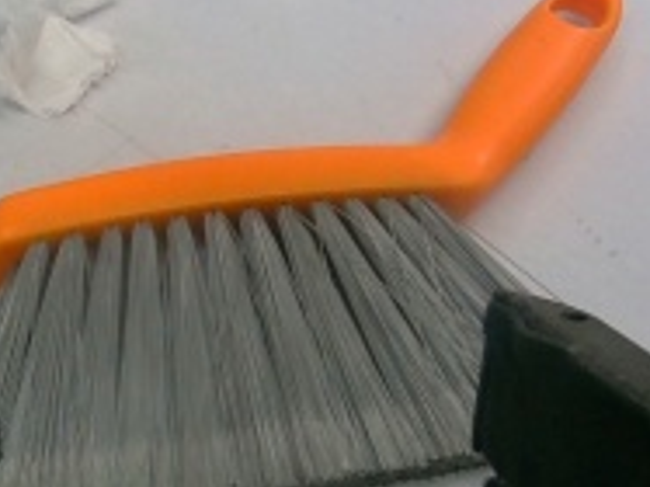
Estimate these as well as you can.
Prompt: i need the depth for the spot at pixel x=630, y=8
Response: roughly 0.272 m

Prompt: In terms of depth, which comes first from the camera: the spot at pixel x=67, y=433 or the spot at pixel x=328, y=273?
Response: the spot at pixel x=67, y=433

Prompt: Let me know the depth of the spot at pixel x=46, y=304.
Response: roughly 0.149 m

